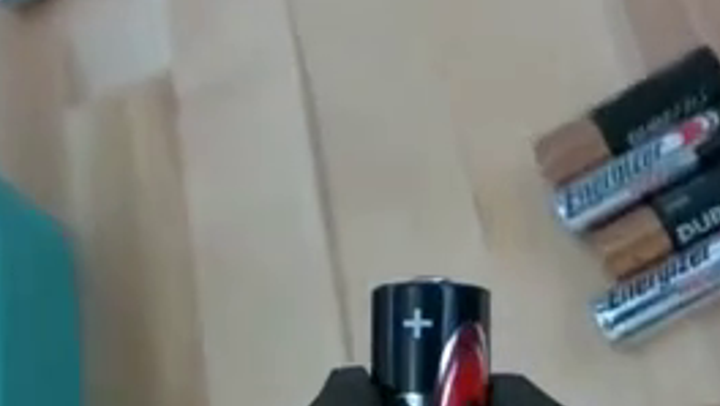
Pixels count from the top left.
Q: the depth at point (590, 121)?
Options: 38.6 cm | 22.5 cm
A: 22.5 cm
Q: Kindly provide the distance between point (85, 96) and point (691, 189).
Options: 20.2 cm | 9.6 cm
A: 20.2 cm
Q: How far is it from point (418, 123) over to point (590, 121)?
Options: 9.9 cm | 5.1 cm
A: 5.1 cm
